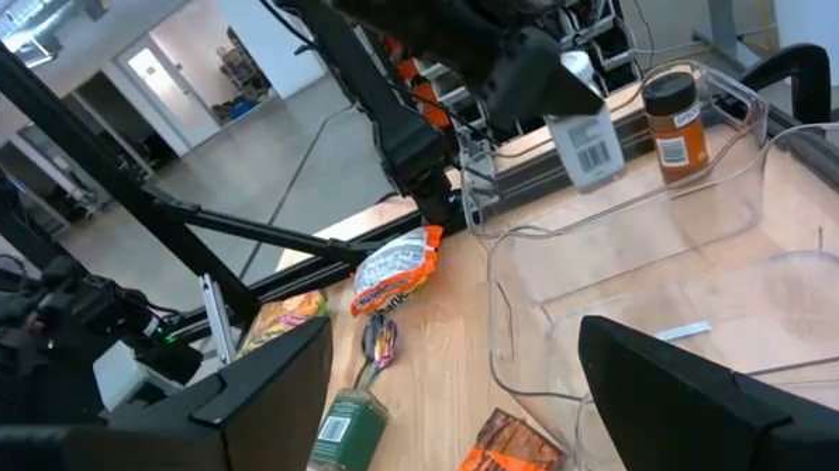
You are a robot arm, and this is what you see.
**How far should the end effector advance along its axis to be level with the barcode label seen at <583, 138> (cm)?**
I'd say 26.4 cm.

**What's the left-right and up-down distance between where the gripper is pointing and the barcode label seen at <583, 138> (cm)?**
Shift 12.3 cm to the right and 1.7 cm up.

